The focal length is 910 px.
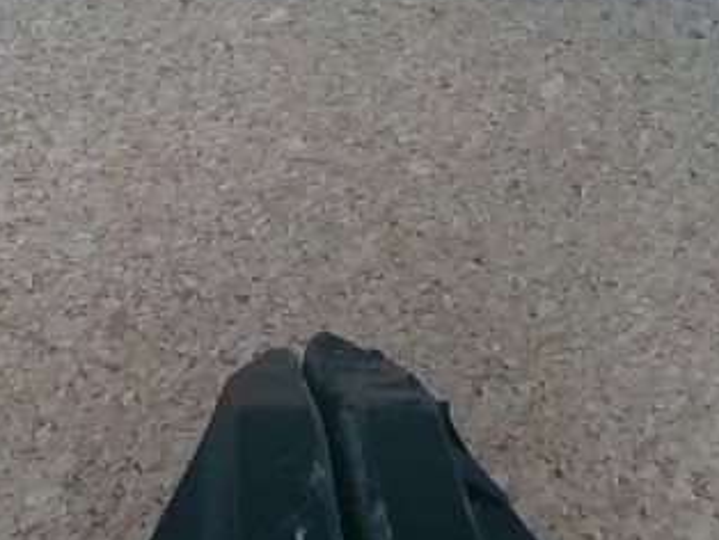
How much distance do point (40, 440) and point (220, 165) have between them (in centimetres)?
5.2

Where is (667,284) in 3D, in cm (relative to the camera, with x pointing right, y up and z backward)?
(4.1, -0.2, -12.8)

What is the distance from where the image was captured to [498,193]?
137mm

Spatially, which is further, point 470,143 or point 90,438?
point 470,143

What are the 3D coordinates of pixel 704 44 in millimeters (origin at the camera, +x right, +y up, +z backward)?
(60, 40, -171)

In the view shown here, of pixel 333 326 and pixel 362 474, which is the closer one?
pixel 362 474

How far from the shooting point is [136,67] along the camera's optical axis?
14.8 cm

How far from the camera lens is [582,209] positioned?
137 mm

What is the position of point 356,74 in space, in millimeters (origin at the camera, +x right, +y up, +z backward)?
(-1, 33, -154)

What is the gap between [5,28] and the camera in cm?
15.2

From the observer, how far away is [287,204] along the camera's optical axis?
13.0 cm

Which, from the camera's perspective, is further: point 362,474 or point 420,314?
point 420,314

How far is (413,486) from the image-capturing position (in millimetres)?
71

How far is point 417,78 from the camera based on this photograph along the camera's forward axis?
0.506ft

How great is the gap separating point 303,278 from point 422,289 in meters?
0.016

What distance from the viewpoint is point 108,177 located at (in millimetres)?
130

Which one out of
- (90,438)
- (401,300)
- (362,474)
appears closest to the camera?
(362,474)

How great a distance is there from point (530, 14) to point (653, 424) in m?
0.088

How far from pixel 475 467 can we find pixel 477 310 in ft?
0.137

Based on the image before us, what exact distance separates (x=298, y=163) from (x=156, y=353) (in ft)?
0.134

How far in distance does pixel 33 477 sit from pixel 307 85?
0.080 metres

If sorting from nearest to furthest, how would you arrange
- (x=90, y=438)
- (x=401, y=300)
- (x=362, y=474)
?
(x=362, y=474) → (x=90, y=438) → (x=401, y=300)

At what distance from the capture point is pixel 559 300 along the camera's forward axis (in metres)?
0.124
